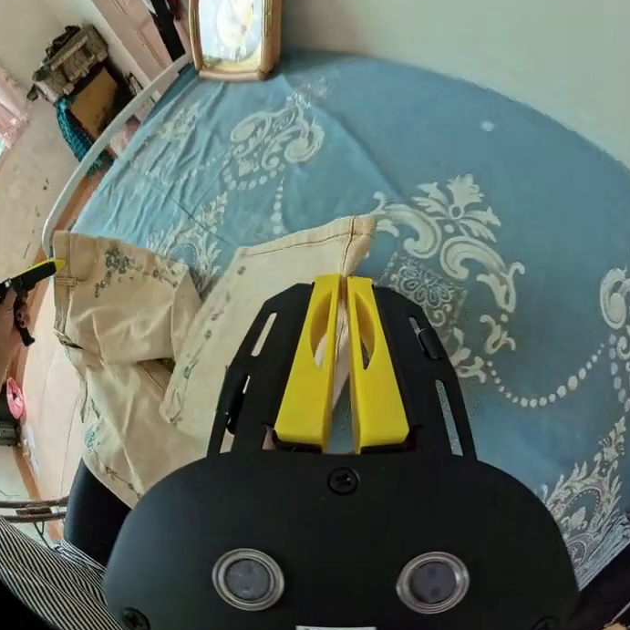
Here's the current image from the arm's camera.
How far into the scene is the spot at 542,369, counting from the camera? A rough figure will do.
Roughly 0.25 metres.
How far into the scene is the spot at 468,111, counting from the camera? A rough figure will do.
Roughly 0.33 metres.
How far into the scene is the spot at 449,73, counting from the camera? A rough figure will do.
Roughly 0.35 metres.
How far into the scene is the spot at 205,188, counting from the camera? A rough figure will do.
Roughly 0.47 metres.
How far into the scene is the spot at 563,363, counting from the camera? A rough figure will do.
Roughly 0.24 metres.
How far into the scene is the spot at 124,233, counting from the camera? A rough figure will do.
Roughly 0.53 metres.
